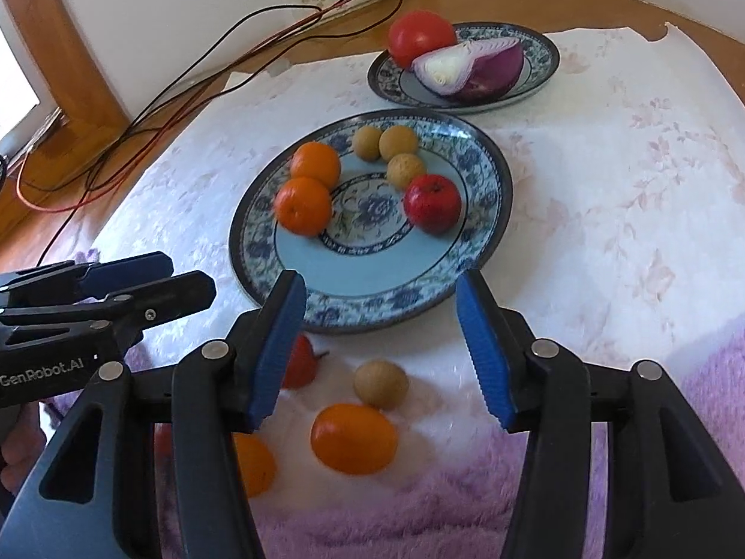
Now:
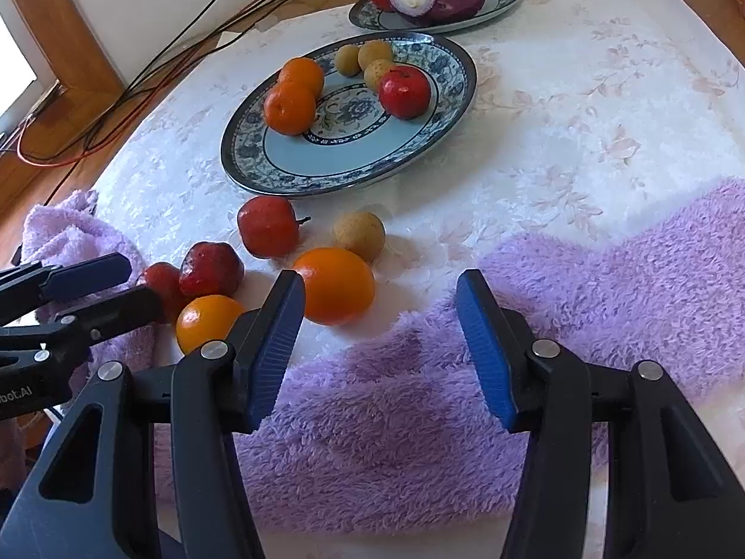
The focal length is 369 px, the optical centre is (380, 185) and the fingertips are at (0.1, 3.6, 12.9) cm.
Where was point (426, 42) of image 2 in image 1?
[454, 128]
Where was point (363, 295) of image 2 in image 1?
[383, 453]
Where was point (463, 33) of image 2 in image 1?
[494, 113]
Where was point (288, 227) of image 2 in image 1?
[306, 367]
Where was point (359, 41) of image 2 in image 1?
[380, 120]
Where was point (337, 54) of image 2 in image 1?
[355, 135]
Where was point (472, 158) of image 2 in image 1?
[502, 287]
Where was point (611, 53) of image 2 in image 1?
[651, 148]
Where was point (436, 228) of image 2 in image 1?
[460, 373]
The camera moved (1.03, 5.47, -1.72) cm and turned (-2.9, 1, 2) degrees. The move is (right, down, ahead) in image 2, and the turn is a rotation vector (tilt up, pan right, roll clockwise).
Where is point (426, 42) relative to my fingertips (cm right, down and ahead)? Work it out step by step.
Same point in image 1: (454, 128)
Lens distortion: too large to triangulate
Estimated depth ≈ 26.2 cm
Right of the camera ≈ 3.4 cm
Down from the camera ≈ -10.8 cm
Offset = (right, down, depth) − fingertips = (3.4, -10.8, 26.2) − (0.1, 3.6, 12.9) = (3.3, -14.4, 13.3) cm
Between the fingers? no
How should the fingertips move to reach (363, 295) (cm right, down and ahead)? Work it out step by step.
Same point in image 1: (383, 453)
Lens distortion: too large to triangulate
Estimated depth ≈ 13.3 cm
Right of the camera = (x − centre x) × depth / focal length = (363 − 380) × 13.3 / 369 = -0.6 cm
Down from the camera = (y − centre y) × depth / focal length = (295 − 185) × 13.3 / 369 = 4.0 cm
Offset = (right, down, depth) − fingertips = (-0.6, 4.0, 13.3) − (0.1, 3.6, 12.9) = (-0.7, 0.4, 0.4) cm
Between the fingers? yes
